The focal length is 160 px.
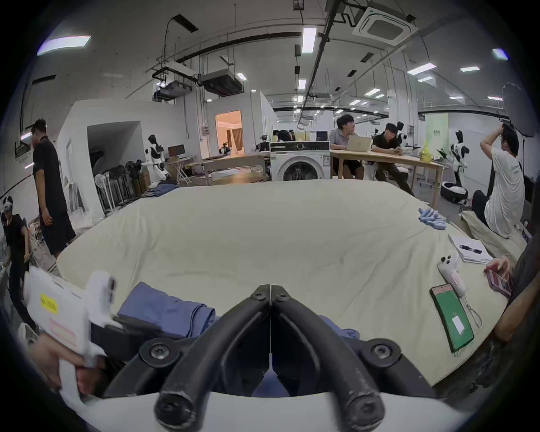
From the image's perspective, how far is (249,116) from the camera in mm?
5420

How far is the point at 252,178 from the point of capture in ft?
6.518

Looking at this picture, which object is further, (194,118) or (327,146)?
(194,118)

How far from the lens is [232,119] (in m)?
5.638

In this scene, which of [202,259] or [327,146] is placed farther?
[327,146]

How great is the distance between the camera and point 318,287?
0.285m

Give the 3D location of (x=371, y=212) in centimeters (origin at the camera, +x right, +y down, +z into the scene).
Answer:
(40.3, -1.5, 55.7)

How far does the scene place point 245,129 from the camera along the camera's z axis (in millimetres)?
5659

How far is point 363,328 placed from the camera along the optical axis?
0.188 m

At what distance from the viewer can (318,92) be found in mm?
5837

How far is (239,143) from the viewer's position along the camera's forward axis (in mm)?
6100

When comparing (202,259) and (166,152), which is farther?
(166,152)

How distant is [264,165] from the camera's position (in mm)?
1695

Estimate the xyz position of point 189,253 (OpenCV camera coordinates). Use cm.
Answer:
(-22.7, 10.5, 40.4)

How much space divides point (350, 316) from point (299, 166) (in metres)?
1.458

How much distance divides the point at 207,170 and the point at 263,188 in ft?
4.072

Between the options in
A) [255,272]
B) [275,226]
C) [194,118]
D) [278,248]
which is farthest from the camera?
[194,118]

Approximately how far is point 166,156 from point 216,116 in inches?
101.32

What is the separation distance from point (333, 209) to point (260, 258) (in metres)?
0.381

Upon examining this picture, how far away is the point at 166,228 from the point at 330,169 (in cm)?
144.4

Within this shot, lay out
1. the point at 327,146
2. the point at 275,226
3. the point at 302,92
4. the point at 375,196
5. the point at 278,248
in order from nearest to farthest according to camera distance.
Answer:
the point at 278,248, the point at 275,226, the point at 375,196, the point at 327,146, the point at 302,92

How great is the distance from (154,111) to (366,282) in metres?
6.409

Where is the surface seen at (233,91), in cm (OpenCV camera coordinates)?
(-138.4, -471.8, 473.8)
